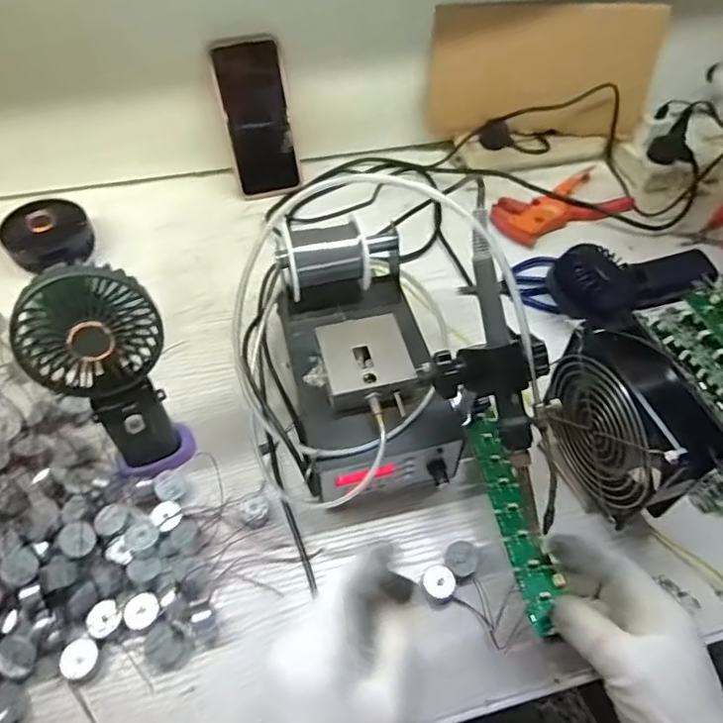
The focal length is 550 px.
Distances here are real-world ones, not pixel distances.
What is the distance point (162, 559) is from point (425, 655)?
19.6 cm

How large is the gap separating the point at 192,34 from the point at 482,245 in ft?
1.433

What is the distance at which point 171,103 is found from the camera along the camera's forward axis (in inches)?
23.79

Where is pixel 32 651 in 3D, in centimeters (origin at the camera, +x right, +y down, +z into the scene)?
(-20.6, 18.1, 34.8)

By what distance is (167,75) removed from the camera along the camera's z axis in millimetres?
591

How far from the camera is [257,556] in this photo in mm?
409

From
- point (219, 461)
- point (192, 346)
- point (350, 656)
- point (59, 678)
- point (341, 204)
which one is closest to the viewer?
point (350, 656)

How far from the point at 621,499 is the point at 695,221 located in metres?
0.477

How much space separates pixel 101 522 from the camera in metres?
0.411

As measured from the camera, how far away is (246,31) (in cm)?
58.5

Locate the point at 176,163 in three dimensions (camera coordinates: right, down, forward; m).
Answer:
(-0.212, -0.227, 0.637)

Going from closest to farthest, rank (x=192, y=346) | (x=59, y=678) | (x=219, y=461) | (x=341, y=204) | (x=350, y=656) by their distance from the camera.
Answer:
1. (x=350, y=656)
2. (x=59, y=678)
3. (x=219, y=461)
4. (x=192, y=346)
5. (x=341, y=204)

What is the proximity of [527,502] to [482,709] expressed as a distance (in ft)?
0.454

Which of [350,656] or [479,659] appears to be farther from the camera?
[479,659]

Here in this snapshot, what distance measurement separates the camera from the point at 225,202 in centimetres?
63.9

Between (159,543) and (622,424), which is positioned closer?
(622,424)

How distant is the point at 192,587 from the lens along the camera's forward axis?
390 mm

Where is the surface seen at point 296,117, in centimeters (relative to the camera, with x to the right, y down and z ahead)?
(-7.4, -28.0, 63.6)

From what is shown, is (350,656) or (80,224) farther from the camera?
(80,224)

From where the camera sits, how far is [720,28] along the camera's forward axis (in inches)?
30.85

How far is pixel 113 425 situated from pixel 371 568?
22.3 cm

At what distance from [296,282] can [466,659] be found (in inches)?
11.62

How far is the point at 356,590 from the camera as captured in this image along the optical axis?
284 mm
